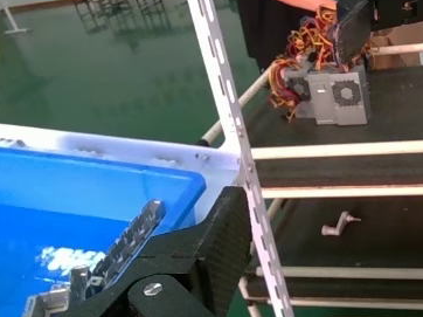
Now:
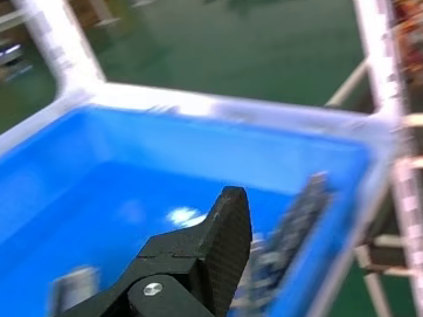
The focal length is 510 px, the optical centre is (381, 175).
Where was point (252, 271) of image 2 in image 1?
[76, 295]
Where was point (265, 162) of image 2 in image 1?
[104, 193]
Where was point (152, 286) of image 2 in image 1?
on the gripper
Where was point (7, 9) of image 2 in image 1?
out of view
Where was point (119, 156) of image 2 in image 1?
out of view
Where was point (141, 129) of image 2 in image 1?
out of view
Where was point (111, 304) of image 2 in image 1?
on the gripper
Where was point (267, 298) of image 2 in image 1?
out of view
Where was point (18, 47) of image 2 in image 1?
out of view
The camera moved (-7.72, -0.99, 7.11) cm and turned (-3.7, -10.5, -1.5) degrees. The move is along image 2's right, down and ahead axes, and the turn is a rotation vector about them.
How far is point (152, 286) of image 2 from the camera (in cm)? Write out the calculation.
Same point in image 1: it moves with the camera, so can't triangulate
Depth by eye ≈ 10.7 cm
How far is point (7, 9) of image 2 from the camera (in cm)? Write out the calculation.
Same point in image 1: out of view, so can't triangulate
Depth by eye ≈ 460.8 cm
